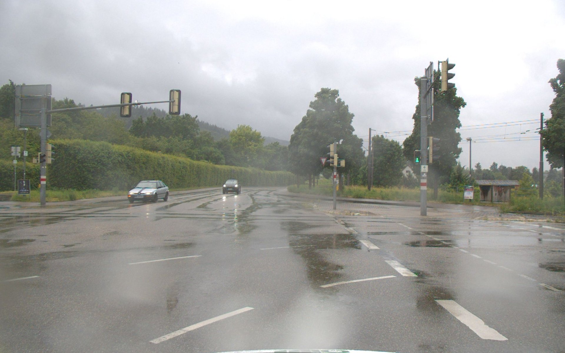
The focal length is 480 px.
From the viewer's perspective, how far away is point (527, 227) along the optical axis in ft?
53.9

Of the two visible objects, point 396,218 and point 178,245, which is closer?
point 178,245

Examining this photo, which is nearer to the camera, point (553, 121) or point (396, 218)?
point (396, 218)

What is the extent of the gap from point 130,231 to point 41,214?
16991mm

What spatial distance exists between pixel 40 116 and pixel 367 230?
22.8m

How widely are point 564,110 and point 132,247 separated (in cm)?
2895

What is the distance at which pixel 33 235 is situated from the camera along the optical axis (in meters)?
12.5

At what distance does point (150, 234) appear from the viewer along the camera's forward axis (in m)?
12.8

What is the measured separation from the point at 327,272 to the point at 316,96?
124 ft

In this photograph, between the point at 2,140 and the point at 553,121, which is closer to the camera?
the point at 553,121

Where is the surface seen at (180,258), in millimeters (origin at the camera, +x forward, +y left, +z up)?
(8938, 2008, -1514)

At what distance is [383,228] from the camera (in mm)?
15130

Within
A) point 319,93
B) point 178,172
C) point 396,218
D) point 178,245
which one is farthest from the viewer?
point 178,172

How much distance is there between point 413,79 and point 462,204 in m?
9.49

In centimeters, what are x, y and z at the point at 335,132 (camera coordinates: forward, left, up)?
(4229, -429, 347)

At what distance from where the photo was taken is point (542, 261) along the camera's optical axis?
371 inches

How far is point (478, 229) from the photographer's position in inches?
613

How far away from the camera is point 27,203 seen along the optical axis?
1136 inches

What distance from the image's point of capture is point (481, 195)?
34.2 meters

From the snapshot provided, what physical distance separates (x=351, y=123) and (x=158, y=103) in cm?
2254

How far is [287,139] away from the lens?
178 feet

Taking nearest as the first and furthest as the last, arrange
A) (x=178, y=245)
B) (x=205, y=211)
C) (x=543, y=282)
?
(x=543, y=282) → (x=178, y=245) → (x=205, y=211)

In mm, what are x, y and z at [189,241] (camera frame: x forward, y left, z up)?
(11308, 2336, -1541)
